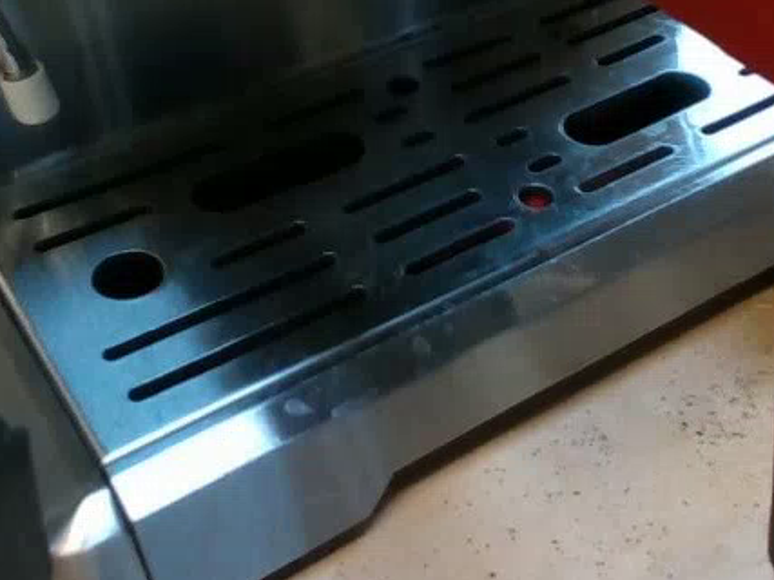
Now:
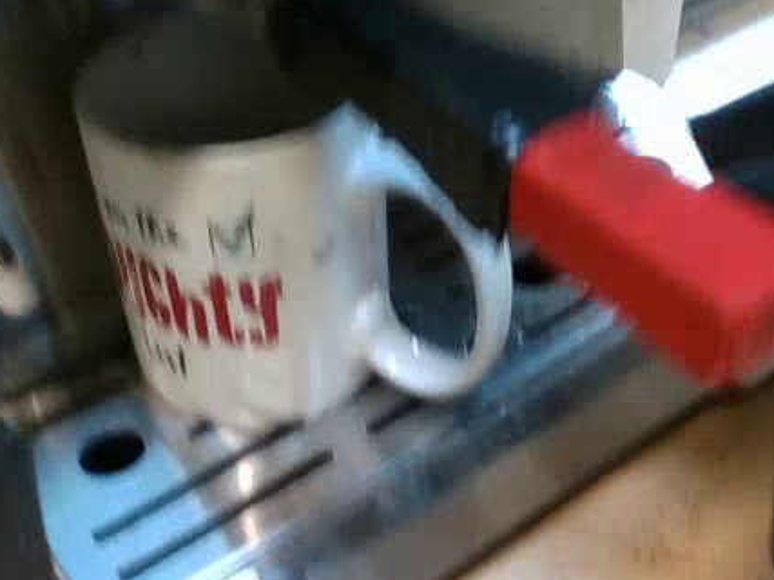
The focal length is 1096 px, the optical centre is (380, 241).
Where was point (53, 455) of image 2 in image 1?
[63, 277]
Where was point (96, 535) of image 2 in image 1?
[108, 355]
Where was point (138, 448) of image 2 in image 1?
[158, 275]
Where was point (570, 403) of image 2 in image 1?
[626, 260]
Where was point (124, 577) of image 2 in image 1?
[134, 397]
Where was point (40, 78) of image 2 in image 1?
out of view
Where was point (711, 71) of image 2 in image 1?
out of view
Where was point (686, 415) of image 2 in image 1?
[743, 292]
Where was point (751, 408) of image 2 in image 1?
out of view
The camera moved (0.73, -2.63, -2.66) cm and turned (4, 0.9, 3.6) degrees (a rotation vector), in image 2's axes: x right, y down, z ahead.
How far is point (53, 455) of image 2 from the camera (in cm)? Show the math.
In image 1: (63, 277)
Lens distortion: small
Corrected for the turn = (63, 277) rotated by (-4, -0.9, -3.6) degrees = (48, 375)
Shift in y = 375 - 455 = -80 px
Pixels from centre = 375 - 241 = 134 px
Depth = (focal length * move down - pixels from centre * move ahead) / shift = (1096 * (-2.63) - 134 * (-2.66)) / (-80) = (-2882.48 - (-356.44)) / (-80) = -2526.04 / (-80) = 31.6 cm
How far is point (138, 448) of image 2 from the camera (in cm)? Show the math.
In image 1: (158, 275)
Lens distortion: small
Corrected for the turn = (158, 275) rotated by (-4, -0.9, -3.6) degrees = (144, 367)
Shift in y = 367 - 448 = -81 px
Pixels from centre = 367 - 241 = 126 px
Depth = (focal length * move down - pixels from centre * move ahead) / shift = (1096 * (-2.63) - 126 * (-2.66)) / (-81) = (-2882.48 - (-335.16)) / (-81) = -2547.32 / (-81) = 31.4 cm
